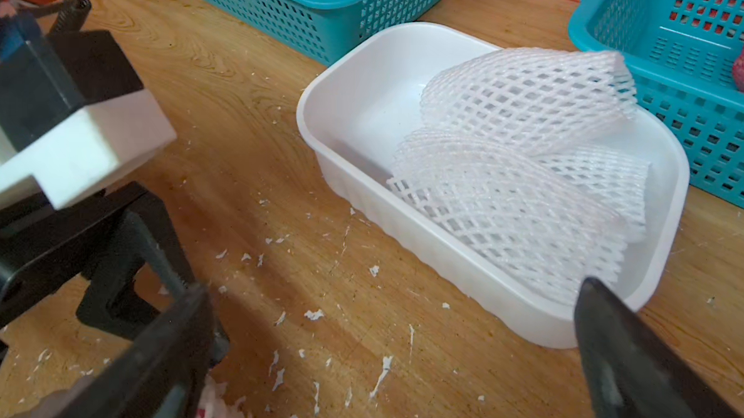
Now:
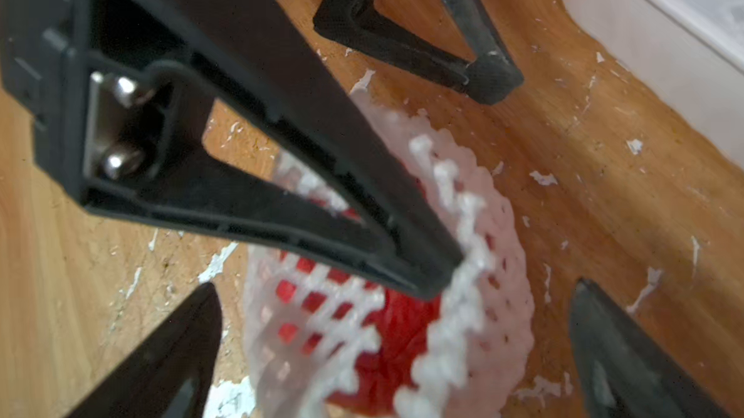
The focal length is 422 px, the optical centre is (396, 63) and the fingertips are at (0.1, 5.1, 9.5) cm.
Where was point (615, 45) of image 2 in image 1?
[354, 203]
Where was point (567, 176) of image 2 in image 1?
[330, 307]
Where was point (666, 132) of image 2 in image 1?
[393, 254]
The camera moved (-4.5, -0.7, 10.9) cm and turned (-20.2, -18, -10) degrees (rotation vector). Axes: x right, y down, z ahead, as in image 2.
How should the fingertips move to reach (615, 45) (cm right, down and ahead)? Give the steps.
Same point in image 1: (354, 203)
Lens distortion: small
Without the rotation = (354, 203) rotated by (20.2, 18, 10) degrees = (477, 52)
Parallax in x = 477 - 615 = -138 px
Pixels from centre = 477 - 396 = 81 px
Depth = (focal length * move right - pixels from centre * move ahead) / parallax = (422 * (-4.5) - 81 * 10.9) / (-138) = (-1899 - 882.9) / (-138) = -2781.9 / (-138) = 20.2 cm
Right of the camera = (x - centre x) * depth / focal length = (615 - 396) * 20.2 / 422 = 10.5 cm
Down from the camera = (y - centre y) * depth / focal length = (45 - 63) * 20.2 / 422 = -0.9 cm
Offset = (right, down, depth) - fingertips = (10.5, -0.9, 20.2) - (0.1, 5.1, 9.5) = (10.4, -6.0, 10.7) cm
Between the fingers? no
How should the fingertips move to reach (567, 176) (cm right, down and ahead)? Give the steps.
Same point in image 1: (330, 307)
Lens distortion: small
Without the rotation = (330, 307) rotated by (20.2, 18, 10) degrees = (440, 133)
Parallax in x = 440 - 567 = -127 px
Pixels from centre = 440 - 396 = 44 px
Depth = (focal length * move right - pixels from centre * move ahead) / parallax = (422 * (-4.5) - 44 * 10.9) / (-127) = (-1899 - 479.6) / (-127) = -2378.6 / (-127) = 18.7 cm
Right of the camera ~ 7.6 cm
Down from the camera ~ 4.7 cm
Offset = (right, down, depth) - fingertips = (7.6, 4.7, 18.7) - (0.1, 5.1, 9.5) = (7.5, -0.4, 9.2) cm
Between the fingers? no
